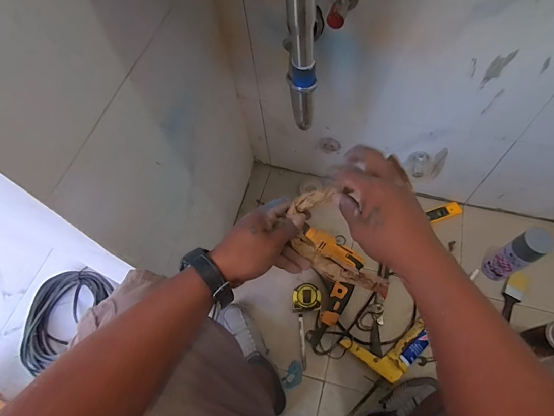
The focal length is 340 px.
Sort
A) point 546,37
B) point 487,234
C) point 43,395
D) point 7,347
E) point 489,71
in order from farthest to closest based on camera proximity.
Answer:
point 487,234
point 7,347
point 489,71
point 546,37
point 43,395

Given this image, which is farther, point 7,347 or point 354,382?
point 7,347

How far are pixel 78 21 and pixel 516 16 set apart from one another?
612 millimetres

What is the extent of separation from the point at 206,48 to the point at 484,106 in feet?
1.84

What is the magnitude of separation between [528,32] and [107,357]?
2.432 feet

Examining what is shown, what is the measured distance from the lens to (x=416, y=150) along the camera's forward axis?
817mm

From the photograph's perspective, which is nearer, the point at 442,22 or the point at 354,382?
the point at 442,22

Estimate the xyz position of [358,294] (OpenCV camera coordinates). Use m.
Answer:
(0.208, 0.218, 0.825)

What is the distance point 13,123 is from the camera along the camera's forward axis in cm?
32.9

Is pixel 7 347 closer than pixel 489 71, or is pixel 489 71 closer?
pixel 489 71

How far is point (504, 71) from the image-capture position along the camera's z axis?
594mm

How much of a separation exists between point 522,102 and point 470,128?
0.11m

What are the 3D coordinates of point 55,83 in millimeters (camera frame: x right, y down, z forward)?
(-219, -124, 357)

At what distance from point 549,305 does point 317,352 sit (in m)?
0.64

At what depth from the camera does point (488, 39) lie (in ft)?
1.83

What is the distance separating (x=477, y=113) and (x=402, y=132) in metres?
0.16

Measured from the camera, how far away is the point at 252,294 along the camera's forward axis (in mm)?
877

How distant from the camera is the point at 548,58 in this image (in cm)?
55.5

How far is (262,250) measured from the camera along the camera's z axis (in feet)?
1.23

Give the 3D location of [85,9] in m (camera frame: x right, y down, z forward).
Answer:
(-0.198, -0.207, 0.375)

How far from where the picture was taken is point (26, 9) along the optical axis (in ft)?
1.04

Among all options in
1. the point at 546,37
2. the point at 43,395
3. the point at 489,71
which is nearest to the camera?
the point at 43,395

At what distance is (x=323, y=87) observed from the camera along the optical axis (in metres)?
0.76
